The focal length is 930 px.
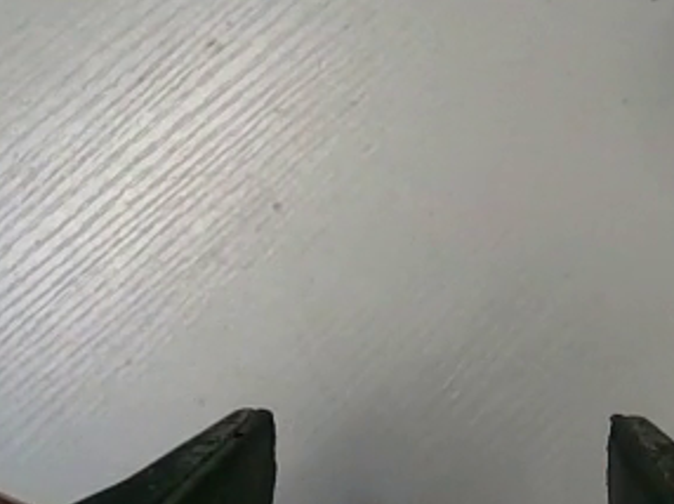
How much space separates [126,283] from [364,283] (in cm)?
7.3

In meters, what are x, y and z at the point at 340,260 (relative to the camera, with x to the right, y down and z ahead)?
(0.002, 0.003, 0.300)

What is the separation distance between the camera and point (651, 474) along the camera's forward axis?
0.352ft

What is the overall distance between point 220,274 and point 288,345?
30 mm

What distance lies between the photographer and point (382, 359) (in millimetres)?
299

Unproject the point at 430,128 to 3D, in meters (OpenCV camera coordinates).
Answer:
(0.031, -0.040, 0.306)

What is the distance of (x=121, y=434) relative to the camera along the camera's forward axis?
11.40 inches

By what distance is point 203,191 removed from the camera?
29.7cm

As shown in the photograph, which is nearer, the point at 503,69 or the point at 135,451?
the point at 135,451

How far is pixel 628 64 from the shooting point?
315 millimetres

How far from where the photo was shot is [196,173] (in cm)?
29.7

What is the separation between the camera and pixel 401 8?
0.308 meters

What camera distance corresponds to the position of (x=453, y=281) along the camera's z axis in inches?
11.95

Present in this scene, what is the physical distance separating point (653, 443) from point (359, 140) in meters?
0.197

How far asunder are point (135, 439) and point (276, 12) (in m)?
0.140

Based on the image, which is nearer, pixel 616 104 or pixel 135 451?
pixel 135 451

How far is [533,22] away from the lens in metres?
0.312

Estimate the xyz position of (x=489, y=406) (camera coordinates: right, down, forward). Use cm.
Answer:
(5.0, 5.1, 30.2)

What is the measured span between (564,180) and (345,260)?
0.079 meters

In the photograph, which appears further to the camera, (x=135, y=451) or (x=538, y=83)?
(x=538, y=83)

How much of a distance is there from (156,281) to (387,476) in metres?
0.095
